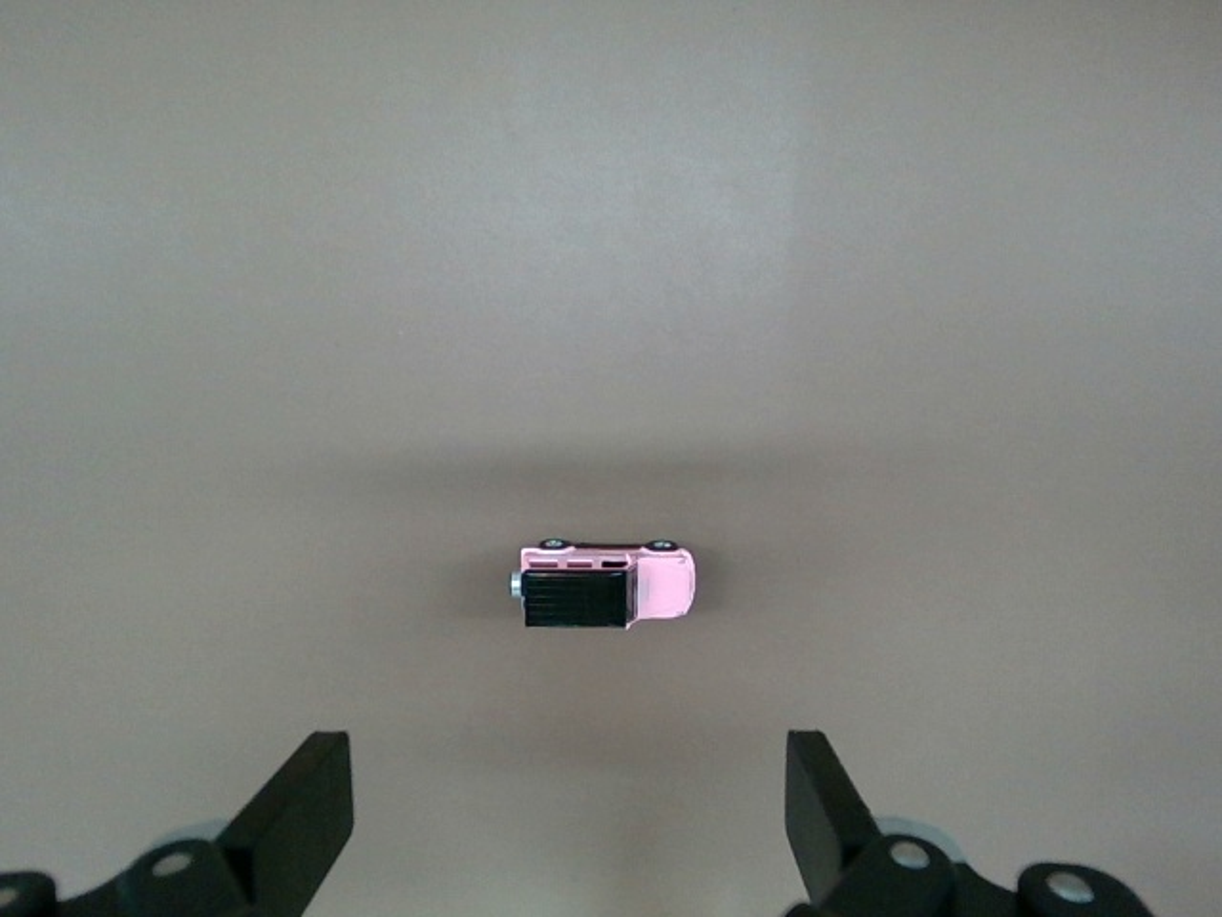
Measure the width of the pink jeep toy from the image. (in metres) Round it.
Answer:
0.05
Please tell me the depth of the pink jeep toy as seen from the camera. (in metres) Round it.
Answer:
0.50
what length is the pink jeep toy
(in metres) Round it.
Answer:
0.13
